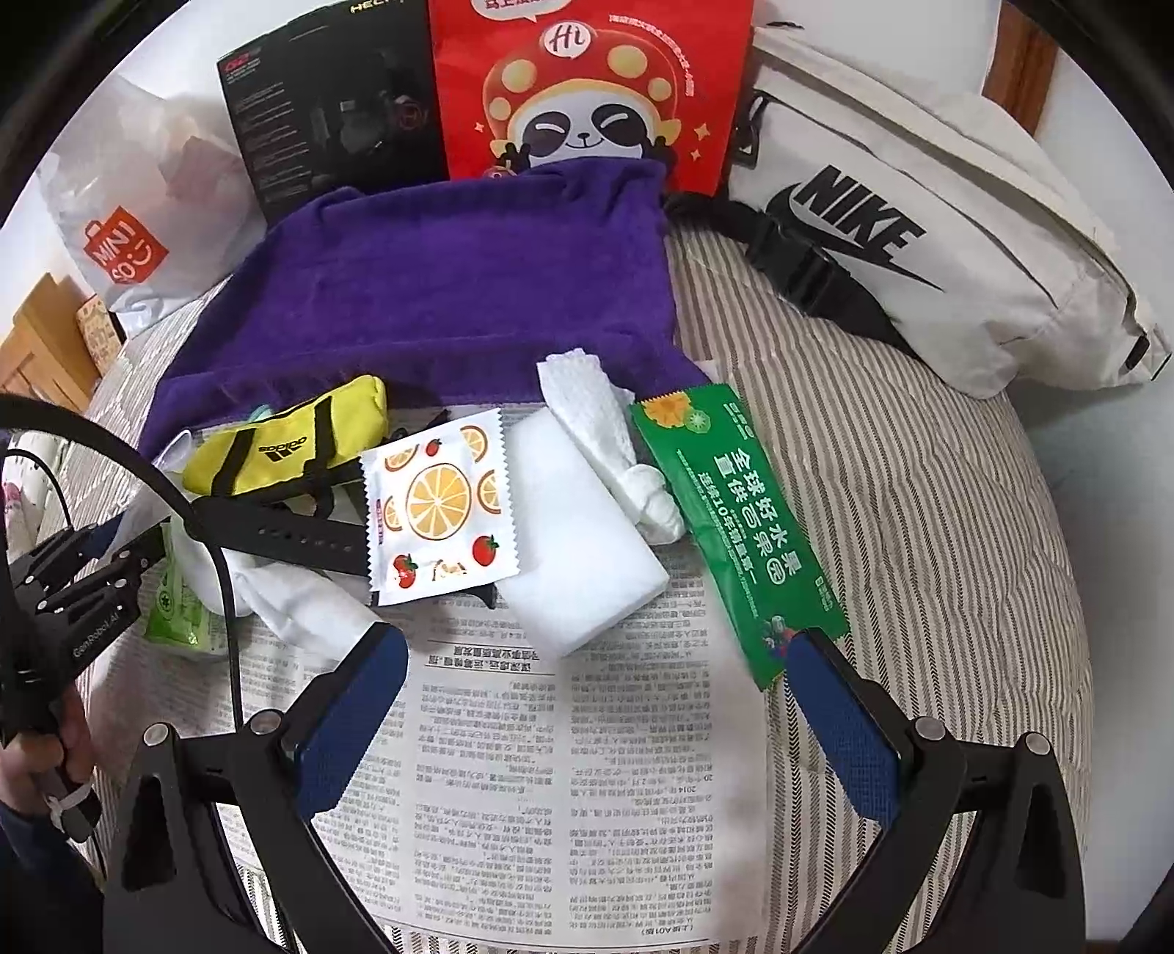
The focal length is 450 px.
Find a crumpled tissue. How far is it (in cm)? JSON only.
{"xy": [610, 441], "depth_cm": 17.1}
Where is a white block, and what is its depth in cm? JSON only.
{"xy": [580, 536], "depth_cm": 15.0}
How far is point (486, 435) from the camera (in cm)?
16.0
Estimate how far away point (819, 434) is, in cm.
21.8
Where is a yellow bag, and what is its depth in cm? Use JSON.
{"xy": [294, 434], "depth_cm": 18.4}
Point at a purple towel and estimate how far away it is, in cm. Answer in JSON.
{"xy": [456, 287], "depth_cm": 26.2}
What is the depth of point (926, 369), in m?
0.255
